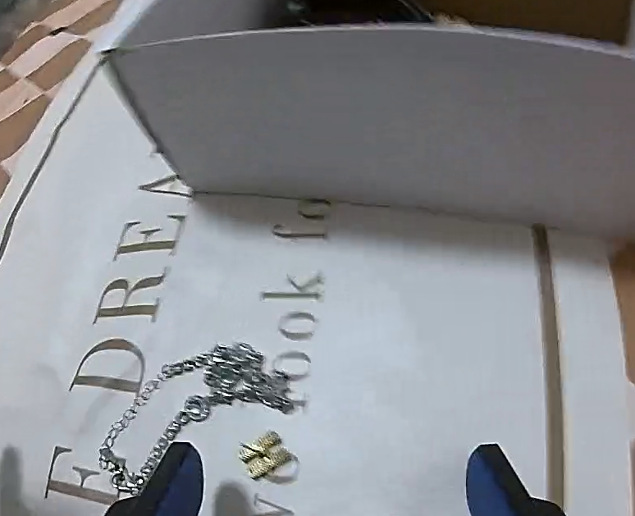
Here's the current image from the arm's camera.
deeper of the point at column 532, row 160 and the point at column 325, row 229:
The point at column 325, row 229.
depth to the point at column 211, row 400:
144 millimeters.
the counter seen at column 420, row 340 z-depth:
142 millimeters.
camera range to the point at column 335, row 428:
133 millimeters.
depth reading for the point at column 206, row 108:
147 millimeters.
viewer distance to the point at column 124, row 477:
136 millimeters.
